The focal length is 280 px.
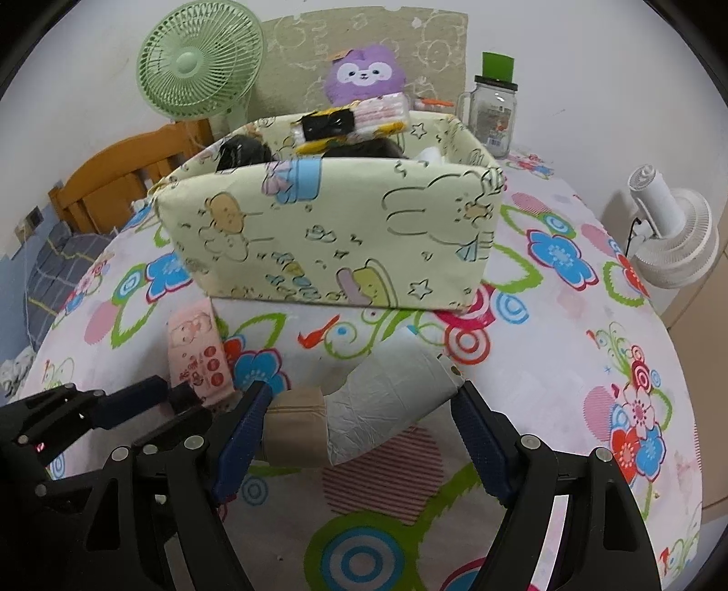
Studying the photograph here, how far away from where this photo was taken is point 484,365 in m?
0.151

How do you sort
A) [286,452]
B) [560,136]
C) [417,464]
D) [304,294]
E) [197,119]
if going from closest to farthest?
[286,452]
[417,464]
[304,294]
[197,119]
[560,136]

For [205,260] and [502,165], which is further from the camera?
[502,165]

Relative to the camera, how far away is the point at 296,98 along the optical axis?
0.443 metres

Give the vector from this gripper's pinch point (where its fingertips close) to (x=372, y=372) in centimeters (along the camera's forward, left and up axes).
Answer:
(-1.7, -0.3, 1.2)

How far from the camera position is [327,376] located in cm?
15.3

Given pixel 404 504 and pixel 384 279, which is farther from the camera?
pixel 384 279

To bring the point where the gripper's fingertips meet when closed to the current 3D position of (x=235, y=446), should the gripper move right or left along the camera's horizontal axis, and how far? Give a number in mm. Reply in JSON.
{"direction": "left", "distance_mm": 40}

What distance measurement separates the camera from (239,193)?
0.115 metres

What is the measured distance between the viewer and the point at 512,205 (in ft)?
0.885

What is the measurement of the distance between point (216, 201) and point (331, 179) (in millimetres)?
60

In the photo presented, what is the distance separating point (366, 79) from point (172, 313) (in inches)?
16.93

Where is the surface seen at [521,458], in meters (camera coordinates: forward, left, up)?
(0.063, -0.046, -0.043)

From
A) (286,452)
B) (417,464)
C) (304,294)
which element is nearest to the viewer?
(286,452)

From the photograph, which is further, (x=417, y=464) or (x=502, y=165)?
(x=502, y=165)

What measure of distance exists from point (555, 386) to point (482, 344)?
0.183 ft

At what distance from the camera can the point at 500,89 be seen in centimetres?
28.4

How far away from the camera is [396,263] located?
14.4 centimetres

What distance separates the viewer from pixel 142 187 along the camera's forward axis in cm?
58.3

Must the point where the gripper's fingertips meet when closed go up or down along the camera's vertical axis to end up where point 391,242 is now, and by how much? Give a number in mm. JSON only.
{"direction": "up", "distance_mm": 70}

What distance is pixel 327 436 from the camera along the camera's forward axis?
0.326 ft

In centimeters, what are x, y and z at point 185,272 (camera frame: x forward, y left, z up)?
(21.9, 16.2, 3.5)

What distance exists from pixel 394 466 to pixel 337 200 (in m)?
0.126

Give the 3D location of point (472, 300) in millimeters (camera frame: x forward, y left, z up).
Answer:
(159, -66, 6)

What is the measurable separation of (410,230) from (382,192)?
0.078 feet

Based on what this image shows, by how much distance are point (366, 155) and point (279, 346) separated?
138 mm

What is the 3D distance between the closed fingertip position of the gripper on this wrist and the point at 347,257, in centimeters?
6.7
